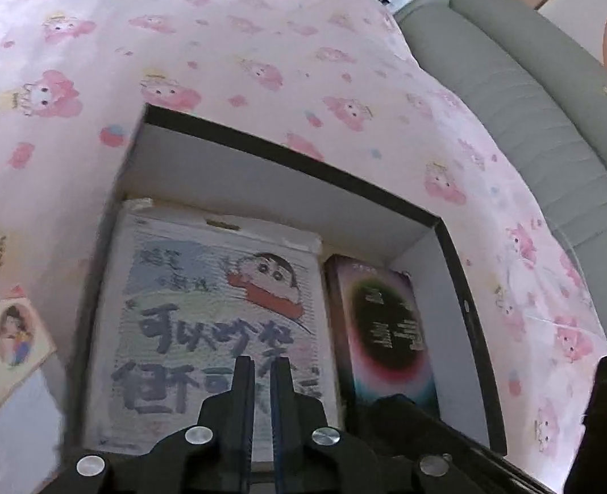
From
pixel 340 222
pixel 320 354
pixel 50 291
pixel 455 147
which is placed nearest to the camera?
pixel 50 291

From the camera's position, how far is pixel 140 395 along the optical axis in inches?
6.46

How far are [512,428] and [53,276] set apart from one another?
0.466 meters

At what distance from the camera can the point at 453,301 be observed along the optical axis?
12.03 inches

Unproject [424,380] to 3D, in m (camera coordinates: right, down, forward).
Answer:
(0.113, 0.117, 0.289)

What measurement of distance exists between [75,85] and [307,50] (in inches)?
18.60

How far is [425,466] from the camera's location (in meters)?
0.066

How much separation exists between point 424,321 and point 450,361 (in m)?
0.053

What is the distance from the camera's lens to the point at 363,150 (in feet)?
1.588

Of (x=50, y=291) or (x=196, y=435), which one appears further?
(x=50, y=291)

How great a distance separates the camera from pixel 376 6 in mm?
895

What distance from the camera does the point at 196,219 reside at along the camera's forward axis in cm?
26.1

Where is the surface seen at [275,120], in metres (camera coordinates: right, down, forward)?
(-0.034, -0.169, 0.445)

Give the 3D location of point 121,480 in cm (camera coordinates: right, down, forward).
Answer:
(-3.9, 5.2, 5.8)

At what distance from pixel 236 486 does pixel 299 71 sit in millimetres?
619

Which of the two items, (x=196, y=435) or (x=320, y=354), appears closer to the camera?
(x=196, y=435)

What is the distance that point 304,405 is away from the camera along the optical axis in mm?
92

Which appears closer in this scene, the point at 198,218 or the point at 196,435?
the point at 196,435

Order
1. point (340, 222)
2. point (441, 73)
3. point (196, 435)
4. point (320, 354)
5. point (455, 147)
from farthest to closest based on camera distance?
point (441, 73) > point (455, 147) > point (340, 222) > point (320, 354) > point (196, 435)

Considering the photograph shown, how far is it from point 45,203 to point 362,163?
15.09 inches

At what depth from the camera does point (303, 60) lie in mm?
596

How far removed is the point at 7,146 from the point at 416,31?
118.9 cm

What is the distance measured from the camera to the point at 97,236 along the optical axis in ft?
0.755
